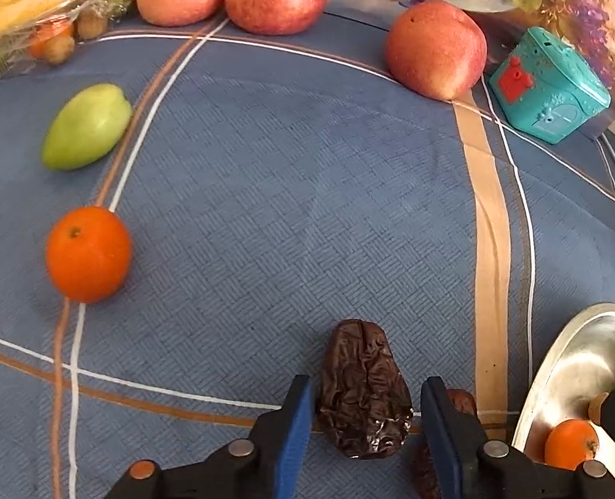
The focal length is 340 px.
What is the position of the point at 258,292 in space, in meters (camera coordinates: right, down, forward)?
(-0.022, 0.018, 0.146)

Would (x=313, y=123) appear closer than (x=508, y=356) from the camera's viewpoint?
No

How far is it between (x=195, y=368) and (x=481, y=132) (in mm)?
242

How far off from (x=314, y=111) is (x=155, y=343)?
0.494 feet

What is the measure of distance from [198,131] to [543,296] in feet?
0.744

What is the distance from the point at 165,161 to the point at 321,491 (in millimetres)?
172

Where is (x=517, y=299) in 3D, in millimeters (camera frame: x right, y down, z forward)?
(122, 27, 169)

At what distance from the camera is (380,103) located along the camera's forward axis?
0.207m

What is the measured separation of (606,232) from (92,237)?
37.2 cm

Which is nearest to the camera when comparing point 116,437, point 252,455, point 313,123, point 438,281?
point 252,455

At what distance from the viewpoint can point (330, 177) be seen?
0.173 m

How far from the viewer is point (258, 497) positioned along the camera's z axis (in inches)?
2.36

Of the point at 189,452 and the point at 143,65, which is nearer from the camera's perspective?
the point at 189,452

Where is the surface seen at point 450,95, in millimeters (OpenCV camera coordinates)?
(98, -117, 214)

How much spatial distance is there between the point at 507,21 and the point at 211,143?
28.6 centimetres

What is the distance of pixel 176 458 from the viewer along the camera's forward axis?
0.112m

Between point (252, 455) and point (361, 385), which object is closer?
point (252, 455)

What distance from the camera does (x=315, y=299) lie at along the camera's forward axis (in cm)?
14.9

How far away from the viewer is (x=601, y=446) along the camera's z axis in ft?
0.470

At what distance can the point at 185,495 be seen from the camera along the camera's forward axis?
0.061 m

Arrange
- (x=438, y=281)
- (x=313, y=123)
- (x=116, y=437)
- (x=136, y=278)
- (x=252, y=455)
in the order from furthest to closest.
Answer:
(x=313, y=123) > (x=438, y=281) > (x=136, y=278) > (x=116, y=437) > (x=252, y=455)

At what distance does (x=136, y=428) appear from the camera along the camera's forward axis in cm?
11.3

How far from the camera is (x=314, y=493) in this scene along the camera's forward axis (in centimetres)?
11.4
